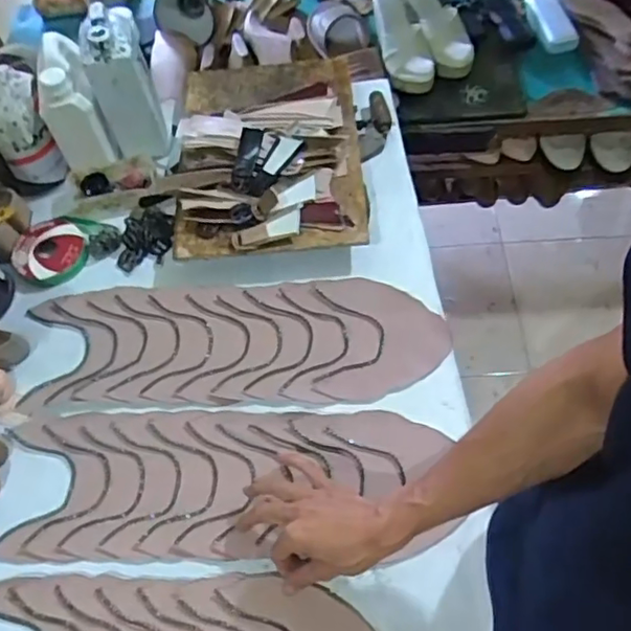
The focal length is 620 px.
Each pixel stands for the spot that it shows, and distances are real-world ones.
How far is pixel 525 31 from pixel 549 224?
66.2cm

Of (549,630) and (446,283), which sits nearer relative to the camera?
(549,630)

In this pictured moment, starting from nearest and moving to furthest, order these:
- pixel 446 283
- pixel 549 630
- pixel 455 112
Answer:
1. pixel 549 630
2. pixel 455 112
3. pixel 446 283

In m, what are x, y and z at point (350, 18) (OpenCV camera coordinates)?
(0.070, -0.598, 1.260)

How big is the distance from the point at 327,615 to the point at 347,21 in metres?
1.096

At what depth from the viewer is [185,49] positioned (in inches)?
50.56

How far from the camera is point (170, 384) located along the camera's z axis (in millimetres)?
775

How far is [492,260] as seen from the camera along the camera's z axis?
5.798ft

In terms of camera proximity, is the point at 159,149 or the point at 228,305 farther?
the point at 159,149

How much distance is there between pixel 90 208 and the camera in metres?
0.898

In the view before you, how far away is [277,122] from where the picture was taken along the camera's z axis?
903mm

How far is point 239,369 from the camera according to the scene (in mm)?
785

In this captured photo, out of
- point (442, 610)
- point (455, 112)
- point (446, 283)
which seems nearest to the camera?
point (442, 610)

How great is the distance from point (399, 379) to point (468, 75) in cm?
72.2

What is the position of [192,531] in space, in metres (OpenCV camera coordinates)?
(-0.136, 0.238, 0.689)

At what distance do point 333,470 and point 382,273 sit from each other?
0.272m

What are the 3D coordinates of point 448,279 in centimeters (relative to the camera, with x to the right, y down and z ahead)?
(37.0, -9.9, 173.2)

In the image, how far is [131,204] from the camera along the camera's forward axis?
0.899 meters

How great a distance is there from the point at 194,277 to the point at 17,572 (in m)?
0.408

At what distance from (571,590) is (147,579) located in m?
0.461

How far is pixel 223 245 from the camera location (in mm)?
825

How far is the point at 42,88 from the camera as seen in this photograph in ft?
2.718

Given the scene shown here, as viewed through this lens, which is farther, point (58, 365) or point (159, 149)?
point (159, 149)
